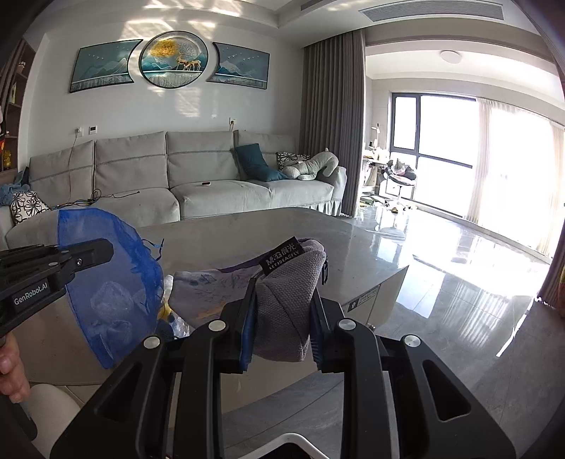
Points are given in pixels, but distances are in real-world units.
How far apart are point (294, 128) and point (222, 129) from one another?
1001mm

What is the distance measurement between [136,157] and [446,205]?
4249 mm

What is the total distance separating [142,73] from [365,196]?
11.504 feet

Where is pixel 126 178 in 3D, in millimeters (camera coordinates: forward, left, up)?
(1411, 1284, 443)

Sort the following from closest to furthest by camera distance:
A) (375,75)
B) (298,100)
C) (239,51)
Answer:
(239,51), (298,100), (375,75)

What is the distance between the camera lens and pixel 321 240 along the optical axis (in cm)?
69.9

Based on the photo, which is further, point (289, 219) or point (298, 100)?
point (298, 100)

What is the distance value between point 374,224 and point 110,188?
8.600ft

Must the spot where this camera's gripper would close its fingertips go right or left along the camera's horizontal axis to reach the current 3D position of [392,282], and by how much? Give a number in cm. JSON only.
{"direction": "right", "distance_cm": 30.0}

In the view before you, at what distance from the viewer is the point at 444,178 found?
2788 millimetres

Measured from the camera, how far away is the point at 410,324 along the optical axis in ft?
2.75

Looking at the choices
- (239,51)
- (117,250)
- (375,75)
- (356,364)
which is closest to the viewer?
(356,364)

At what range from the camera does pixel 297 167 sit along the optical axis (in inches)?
80.04

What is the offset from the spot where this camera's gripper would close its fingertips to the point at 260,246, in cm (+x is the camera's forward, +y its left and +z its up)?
(50.6, 6.6, -0.6)

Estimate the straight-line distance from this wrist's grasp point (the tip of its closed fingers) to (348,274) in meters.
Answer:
0.42

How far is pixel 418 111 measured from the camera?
9.194 ft

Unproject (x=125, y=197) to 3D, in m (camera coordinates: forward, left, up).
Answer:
(1.174, 1.061, 0.236)

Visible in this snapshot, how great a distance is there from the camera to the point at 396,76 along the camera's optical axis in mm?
2707

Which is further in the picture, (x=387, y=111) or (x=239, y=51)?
(x=387, y=111)

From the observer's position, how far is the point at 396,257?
0.60m

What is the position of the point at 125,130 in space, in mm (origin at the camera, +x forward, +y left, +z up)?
(1478, 1475, 963)

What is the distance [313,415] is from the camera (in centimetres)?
46.8

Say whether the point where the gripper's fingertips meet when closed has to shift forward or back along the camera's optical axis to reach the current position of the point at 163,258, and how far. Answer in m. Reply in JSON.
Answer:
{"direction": "forward", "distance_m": 0.393}

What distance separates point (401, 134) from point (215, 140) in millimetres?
3219

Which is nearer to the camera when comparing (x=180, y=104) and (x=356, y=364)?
(x=356, y=364)

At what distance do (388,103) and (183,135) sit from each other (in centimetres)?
348.0

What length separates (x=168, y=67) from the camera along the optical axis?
146.9 cm
